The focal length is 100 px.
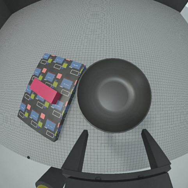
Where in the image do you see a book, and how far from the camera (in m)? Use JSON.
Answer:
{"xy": [60, 81], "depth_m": 0.233}

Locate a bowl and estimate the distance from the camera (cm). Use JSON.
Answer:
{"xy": [113, 95], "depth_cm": 23.9}

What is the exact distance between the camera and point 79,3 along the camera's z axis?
350 millimetres

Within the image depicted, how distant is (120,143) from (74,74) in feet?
0.700

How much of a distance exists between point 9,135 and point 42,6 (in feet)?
2.429

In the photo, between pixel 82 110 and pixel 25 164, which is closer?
pixel 82 110

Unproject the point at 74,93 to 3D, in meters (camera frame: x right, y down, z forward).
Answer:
(-0.050, -0.002, 0.250)

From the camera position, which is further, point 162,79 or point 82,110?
point 162,79

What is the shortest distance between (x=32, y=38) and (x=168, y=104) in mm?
572

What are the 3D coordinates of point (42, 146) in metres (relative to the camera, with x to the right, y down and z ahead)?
(-0.156, 0.151, 0.227)

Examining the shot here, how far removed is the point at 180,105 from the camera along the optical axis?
0.728 feet

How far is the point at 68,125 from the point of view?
235 millimetres

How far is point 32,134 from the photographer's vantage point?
0.235 meters

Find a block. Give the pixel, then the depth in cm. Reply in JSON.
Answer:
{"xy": [45, 91], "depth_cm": 20.6}

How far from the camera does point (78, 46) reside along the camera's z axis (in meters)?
0.281

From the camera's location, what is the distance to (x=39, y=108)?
0.224 meters

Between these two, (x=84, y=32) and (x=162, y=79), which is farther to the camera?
(x=84, y=32)

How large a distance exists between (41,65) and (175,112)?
1.433 ft

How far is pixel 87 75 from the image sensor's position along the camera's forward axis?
22.6 cm

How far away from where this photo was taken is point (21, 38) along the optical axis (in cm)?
32.3
